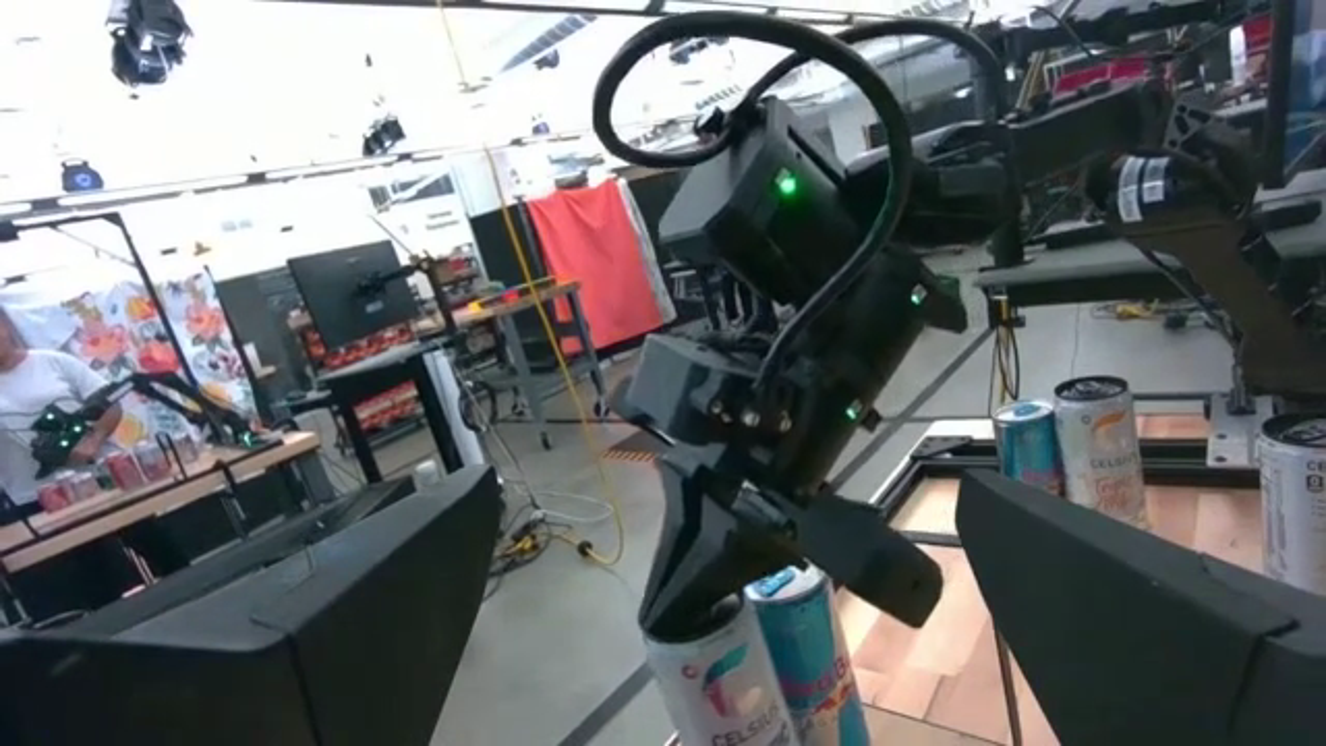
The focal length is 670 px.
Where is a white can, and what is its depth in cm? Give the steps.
Location: (705, 674)
Opposite edges: (665, 707), (775, 668)
Size in the image = √((775 − 665)² + (707 − 668)²) = 117 px
Real size ≈ 5.7 cm
Depth = focal length × real size / size in the image = 670 × 5.7 / 117 = 32.6 cm
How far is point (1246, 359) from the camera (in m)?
0.551
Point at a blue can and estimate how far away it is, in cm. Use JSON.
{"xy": [813, 653], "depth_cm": 35.8}
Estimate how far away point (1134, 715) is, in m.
0.072
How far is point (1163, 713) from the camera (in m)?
0.068
